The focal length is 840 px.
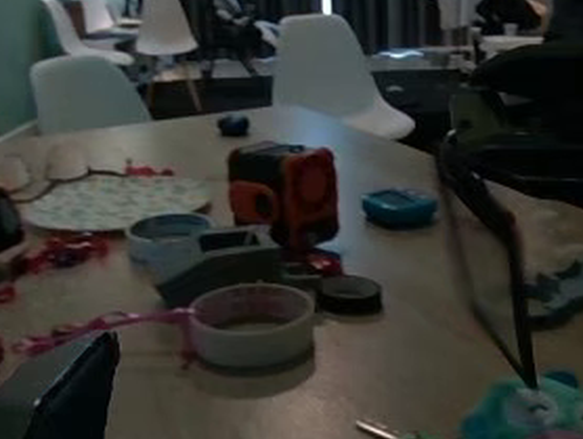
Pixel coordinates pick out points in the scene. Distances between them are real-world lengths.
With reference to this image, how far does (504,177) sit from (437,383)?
0.744 ft

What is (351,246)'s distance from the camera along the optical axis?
709 mm

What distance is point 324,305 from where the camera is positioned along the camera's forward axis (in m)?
0.592

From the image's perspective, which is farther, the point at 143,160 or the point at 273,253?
the point at 143,160

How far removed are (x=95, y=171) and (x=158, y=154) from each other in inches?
3.55

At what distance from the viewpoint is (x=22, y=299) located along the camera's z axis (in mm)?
622

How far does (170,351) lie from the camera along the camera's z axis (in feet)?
1.759

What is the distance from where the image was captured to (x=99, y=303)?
60.9 cm

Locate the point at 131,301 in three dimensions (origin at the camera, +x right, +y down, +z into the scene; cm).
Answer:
(-11.6, 6.0, 61.1)

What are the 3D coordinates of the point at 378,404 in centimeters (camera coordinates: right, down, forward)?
(4.9, 10.3, 46.5)

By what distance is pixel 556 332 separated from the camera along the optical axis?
53.9 cm

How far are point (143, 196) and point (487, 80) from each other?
600 millimetres

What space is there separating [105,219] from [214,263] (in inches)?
9.39

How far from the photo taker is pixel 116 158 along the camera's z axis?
1.014 m

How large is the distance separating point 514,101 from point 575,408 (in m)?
0.158

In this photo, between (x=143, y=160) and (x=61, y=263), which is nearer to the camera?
(x=61, y=263)

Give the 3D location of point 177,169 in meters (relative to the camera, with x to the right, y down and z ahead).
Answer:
(-0.127, -0.055, 0.955)

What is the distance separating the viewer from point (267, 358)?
0.510 metres

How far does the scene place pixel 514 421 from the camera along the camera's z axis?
1.191ft

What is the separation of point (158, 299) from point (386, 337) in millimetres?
173
